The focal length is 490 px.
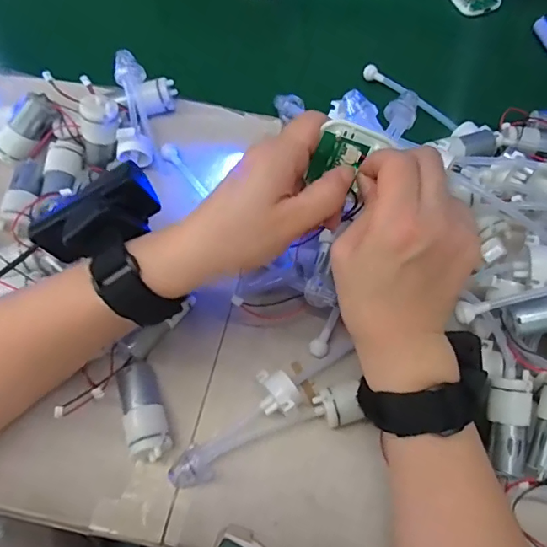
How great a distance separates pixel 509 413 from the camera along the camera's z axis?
0.286 meters

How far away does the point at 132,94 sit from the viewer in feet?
1.421

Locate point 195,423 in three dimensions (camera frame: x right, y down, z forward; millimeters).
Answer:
(-52, 104, 345)

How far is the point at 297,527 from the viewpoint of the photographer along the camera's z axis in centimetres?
30.9

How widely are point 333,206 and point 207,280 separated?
0.468 feet

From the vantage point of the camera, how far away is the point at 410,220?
0.739 ft

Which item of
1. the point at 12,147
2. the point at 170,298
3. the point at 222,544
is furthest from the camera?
the point at 12,147

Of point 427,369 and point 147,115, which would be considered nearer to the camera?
point 427,369

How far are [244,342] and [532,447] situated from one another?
8.16 inches

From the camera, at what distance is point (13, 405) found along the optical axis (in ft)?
1.038

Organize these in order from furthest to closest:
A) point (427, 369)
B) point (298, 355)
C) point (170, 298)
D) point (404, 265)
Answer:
point (298, 355) → point (170, 298) → point (427, 369) → point (404, 265)

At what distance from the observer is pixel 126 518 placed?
32.3 centimetres

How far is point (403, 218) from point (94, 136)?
28.3 centimetres

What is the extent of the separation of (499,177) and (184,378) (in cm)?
28.4

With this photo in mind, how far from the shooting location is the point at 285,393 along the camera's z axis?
12.66 inches

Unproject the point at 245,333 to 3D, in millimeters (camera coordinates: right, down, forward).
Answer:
(-20, 45, 372)

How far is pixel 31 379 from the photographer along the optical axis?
1.022 feet

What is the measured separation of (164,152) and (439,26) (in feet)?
1.561

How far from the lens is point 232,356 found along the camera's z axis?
366 millimetres

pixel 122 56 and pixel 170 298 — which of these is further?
pixel 122 56

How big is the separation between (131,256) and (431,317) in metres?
0.162

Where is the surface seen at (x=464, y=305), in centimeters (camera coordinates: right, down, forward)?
(11.9, 2.0, 29.2)

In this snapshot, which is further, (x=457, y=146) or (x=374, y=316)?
(x=457, y=146)
